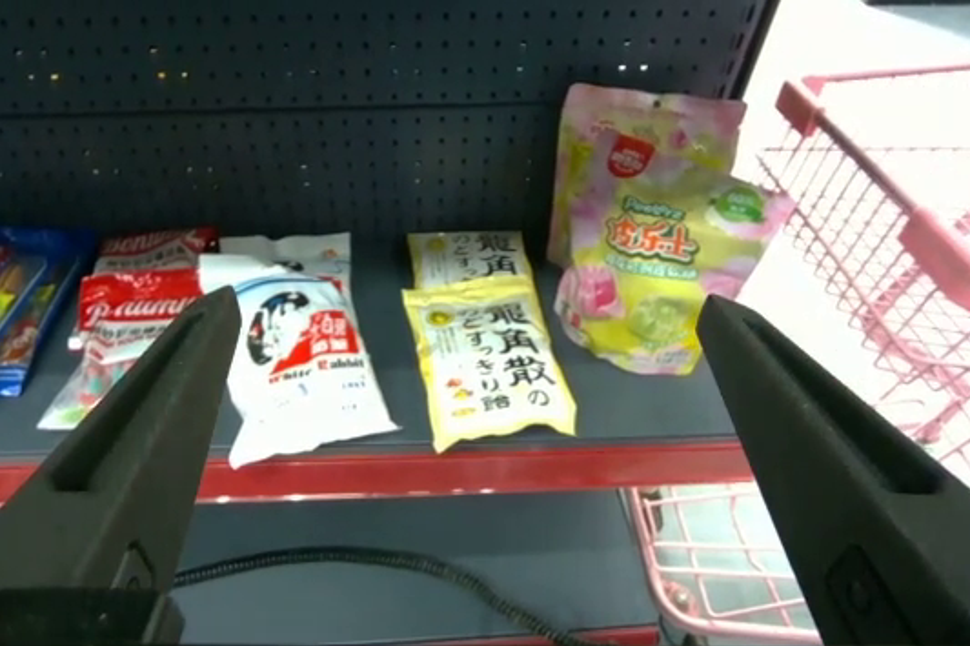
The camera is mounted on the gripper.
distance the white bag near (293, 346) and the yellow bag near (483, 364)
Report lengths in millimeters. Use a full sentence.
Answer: The distance separating the white bag near (293, 346) and the yellow bag near (483, 364) is roughly 167 millimeters.
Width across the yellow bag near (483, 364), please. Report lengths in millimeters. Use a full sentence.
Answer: The yellow bag near (483, 364) is roughly 120 millimeters across.
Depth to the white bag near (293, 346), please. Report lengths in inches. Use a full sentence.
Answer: Measured from the camera, the white bag near (293, 346) is 20.1 inches away.
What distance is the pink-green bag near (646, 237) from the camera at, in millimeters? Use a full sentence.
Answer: The camera is separated from the pink-green bag near (646, 237) by 499 millimeters.
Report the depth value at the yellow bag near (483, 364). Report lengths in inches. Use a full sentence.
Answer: The depth of the yellow bag near (483, 364) is 21.2 inches.
